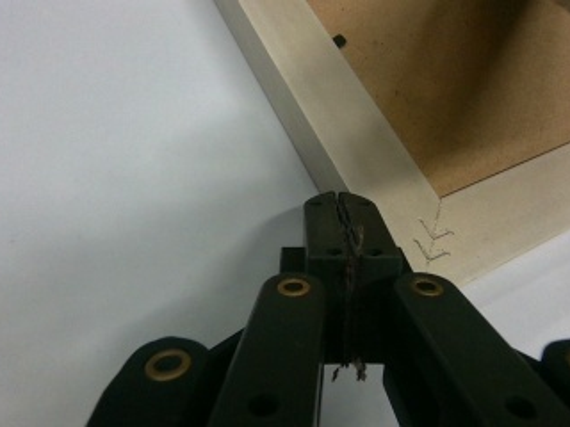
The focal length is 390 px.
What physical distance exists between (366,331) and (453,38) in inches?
5.42

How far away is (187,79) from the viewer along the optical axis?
13.8cm

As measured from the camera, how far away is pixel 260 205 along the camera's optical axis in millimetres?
120

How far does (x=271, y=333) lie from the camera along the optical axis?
61mm

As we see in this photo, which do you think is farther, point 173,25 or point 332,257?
point 173,25

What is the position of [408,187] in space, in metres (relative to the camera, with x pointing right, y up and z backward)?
(0.034, 0.007, -0.105)

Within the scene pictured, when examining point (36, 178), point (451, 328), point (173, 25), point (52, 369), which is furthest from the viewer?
point (173, 25)

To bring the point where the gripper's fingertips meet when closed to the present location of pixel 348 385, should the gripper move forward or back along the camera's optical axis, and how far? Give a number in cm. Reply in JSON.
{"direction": "back", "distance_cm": 2.1}

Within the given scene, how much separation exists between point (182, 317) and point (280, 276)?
42mm

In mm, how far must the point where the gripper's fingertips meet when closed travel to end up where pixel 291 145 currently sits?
31

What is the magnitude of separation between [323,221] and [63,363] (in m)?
0.073

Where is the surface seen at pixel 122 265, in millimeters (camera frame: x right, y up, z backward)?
(-45, -15, -109)

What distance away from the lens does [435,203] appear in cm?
10.4

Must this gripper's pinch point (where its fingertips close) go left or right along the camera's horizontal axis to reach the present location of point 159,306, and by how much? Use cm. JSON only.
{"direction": "left", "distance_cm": 4.8}

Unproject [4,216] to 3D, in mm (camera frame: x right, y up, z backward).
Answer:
(-79, -1, -112)

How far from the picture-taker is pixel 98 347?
0.099m

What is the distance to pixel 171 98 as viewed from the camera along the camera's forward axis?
0.439 ft

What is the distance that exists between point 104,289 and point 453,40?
0.523 feet

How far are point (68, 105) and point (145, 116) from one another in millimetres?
25

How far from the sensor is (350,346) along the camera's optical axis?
7.7 cm

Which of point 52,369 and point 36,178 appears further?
point 36,178

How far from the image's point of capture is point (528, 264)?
102mm

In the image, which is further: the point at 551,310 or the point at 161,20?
the point at 161,20

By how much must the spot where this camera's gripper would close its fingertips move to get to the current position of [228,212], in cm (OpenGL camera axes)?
(-3.1, 0.8, -0.5)

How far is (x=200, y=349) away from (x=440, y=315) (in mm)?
39

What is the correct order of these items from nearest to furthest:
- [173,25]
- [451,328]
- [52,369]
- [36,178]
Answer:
[451,328]
[52,369]
[36,178]
[173,25]

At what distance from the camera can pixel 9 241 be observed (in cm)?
10.9
